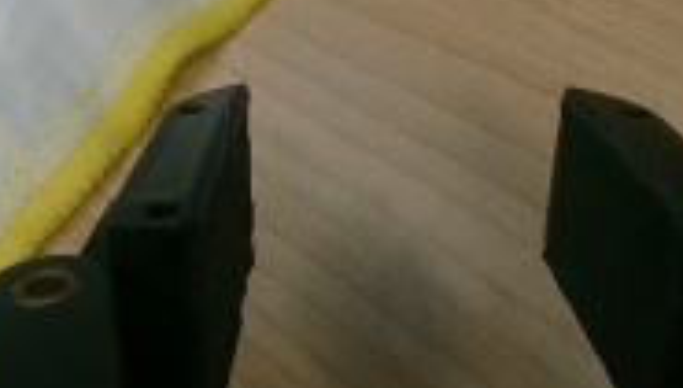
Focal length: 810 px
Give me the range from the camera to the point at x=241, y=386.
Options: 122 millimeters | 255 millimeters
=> 122 millimeters
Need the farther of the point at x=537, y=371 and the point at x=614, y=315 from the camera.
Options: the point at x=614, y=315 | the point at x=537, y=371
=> the point at x=537, y=371
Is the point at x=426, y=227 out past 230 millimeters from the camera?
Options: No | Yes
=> No
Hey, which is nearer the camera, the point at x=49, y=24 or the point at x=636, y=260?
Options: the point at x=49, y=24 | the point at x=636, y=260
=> the point at x=636, y=260
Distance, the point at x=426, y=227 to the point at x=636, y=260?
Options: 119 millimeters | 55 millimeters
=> 55 millimeters
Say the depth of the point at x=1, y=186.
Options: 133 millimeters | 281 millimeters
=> 133 millimeters
